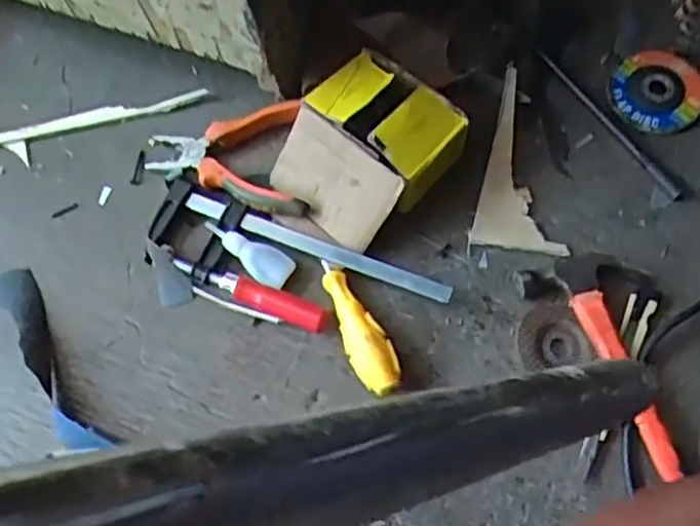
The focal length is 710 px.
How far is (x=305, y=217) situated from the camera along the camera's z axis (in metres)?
0.58

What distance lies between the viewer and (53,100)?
0.65 m

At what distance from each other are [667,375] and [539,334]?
4.01 inches

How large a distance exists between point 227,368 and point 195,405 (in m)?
0.04

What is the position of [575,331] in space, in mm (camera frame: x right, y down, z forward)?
(177, 54, 556)

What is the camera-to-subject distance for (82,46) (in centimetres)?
66.5

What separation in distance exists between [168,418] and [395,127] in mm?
293

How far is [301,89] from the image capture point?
612mm

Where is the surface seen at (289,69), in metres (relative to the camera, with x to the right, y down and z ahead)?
(-0.051, -0.165, 0.605)

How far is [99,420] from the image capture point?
1.812ft

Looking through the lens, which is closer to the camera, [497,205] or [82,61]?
[497,205]

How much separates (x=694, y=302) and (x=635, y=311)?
4.8 cm

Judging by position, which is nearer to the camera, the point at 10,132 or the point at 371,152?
the point at 371,152

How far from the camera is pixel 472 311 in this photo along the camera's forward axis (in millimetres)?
573

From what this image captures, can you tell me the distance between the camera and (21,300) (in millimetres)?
578

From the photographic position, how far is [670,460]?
0.50m

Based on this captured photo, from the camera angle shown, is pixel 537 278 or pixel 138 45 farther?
pixel 138 45

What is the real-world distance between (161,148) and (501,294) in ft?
1.05

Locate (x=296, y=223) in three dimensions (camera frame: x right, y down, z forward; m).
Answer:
(-0.045, -0.033, 0.585)

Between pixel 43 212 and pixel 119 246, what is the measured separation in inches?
3.10

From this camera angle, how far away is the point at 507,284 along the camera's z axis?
57.3 cm
